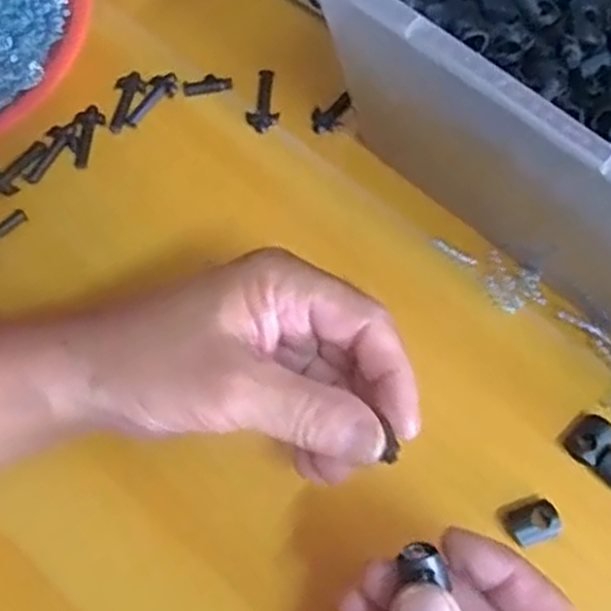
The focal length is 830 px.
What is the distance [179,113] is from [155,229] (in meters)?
0.06

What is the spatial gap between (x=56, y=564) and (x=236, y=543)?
0.245 feet

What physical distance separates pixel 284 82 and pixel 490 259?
140mm

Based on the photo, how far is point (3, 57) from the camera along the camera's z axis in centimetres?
42.6

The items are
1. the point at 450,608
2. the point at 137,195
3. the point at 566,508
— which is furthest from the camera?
the point at 137,195

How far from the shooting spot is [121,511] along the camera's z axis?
13.85 inches

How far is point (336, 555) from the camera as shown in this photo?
0.35m

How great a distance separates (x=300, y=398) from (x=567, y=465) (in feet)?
0.42

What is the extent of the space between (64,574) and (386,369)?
16.2 centimetres

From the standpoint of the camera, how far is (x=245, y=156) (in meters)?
0.42

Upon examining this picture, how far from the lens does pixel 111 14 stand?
0.45m

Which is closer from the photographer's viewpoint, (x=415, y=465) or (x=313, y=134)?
(x=415, y=465)

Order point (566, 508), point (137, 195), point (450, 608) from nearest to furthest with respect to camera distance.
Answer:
point (450, 608) → point (566, 508) → point (137, 195)

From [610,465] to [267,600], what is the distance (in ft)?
0.50

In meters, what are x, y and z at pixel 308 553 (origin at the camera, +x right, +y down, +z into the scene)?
(0.001, 0.103, 0.350)

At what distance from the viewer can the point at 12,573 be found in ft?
1.15

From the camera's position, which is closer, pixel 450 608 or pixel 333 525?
pixel 450 608

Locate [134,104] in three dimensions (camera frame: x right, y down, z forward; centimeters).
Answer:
(-8.9, -10.4, 42.8)

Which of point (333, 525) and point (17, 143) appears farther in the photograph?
point (17, 143)

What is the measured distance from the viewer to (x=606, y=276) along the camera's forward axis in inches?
14.57

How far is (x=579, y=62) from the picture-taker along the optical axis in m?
0.36

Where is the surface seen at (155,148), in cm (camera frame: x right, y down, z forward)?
(-7.7, -8.0, 42.1)

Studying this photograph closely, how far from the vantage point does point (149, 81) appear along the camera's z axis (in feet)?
1.41
